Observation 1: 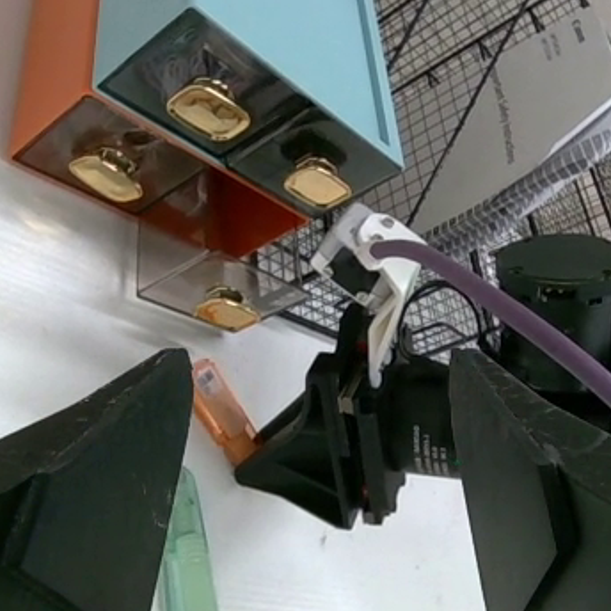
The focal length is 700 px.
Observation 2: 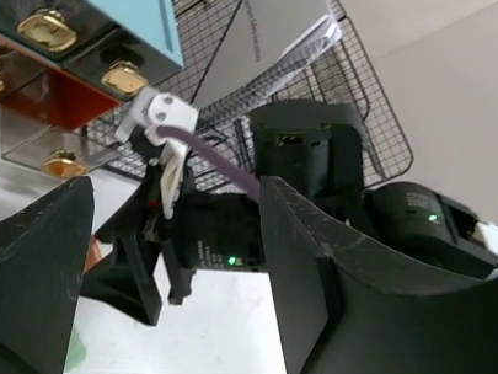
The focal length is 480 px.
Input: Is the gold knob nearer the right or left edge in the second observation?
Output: left
